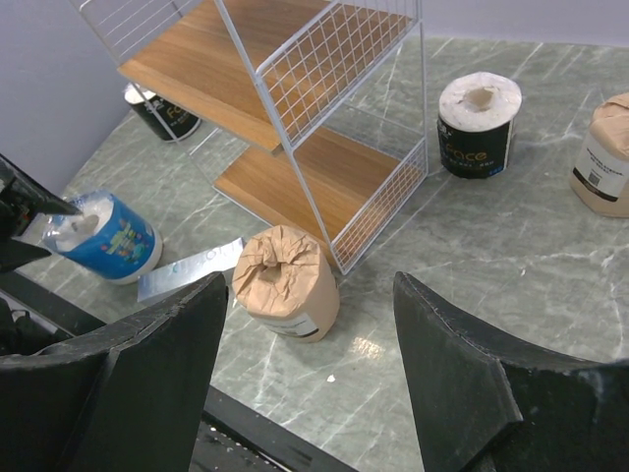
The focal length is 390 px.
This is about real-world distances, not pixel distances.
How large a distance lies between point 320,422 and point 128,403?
16.18 inches

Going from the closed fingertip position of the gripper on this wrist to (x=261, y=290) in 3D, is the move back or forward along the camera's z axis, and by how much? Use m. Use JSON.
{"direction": "forward", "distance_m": 0.261}

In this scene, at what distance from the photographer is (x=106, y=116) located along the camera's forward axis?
0.857 metres

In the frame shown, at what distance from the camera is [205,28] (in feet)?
1.500

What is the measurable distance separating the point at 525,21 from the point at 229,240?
2.016ft

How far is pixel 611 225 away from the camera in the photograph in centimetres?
46.6

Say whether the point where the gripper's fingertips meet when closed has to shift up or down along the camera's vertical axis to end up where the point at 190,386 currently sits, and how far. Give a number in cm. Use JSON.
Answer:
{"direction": "down", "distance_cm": 2.5}

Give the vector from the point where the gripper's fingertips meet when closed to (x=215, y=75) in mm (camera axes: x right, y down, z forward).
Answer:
(-105, -182, 247)

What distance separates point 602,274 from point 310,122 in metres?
0.381

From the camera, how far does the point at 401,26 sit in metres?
0.362

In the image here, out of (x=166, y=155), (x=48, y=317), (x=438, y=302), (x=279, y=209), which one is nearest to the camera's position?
(x=438, y=302)

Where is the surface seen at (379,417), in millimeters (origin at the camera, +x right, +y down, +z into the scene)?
(64, 205, 428)

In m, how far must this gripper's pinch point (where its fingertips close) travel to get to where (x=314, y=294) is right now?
0.265

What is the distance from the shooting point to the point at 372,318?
0.486 meters

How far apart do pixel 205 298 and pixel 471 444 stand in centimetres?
8.4

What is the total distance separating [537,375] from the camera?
0.049 meters

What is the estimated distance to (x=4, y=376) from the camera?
0.046m

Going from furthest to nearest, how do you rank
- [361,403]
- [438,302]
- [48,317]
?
[48,317]
[361,403]
[438,302]

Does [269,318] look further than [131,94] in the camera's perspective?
No

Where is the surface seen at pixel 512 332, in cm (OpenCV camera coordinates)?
(21.6, 11.3, 43.6)

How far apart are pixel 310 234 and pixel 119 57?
33.2cm

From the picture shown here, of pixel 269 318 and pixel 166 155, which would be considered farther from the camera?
pixel 166 155

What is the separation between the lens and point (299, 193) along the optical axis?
1.970 feet

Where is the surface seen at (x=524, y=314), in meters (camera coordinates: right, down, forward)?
(0.233, 0.093, 0.442)

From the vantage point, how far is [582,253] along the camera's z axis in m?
0.459

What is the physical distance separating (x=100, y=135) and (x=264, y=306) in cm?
68.8

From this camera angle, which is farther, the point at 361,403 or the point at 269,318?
the point at 361,403
